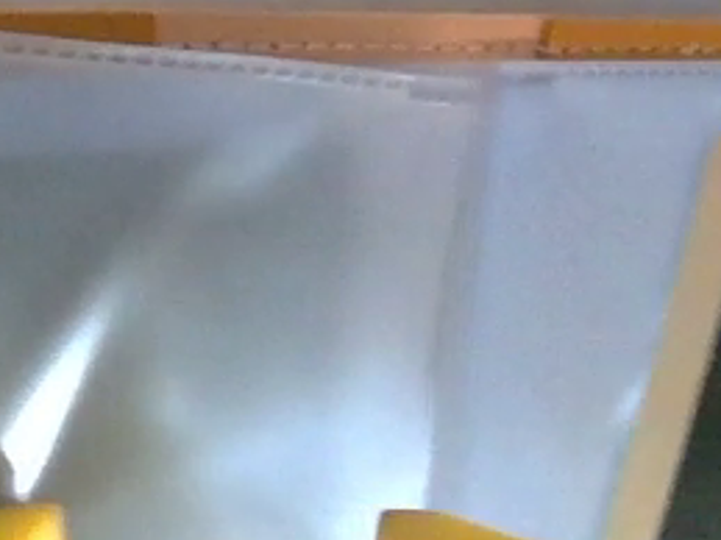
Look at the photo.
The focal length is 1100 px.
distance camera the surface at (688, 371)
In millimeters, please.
133 mm

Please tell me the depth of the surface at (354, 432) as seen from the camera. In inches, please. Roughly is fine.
4 in

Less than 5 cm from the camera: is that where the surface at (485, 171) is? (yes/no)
no

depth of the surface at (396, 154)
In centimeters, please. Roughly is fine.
10 cm

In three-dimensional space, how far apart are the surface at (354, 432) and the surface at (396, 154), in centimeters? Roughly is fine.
3 cm

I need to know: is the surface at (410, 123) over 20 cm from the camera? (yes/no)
no

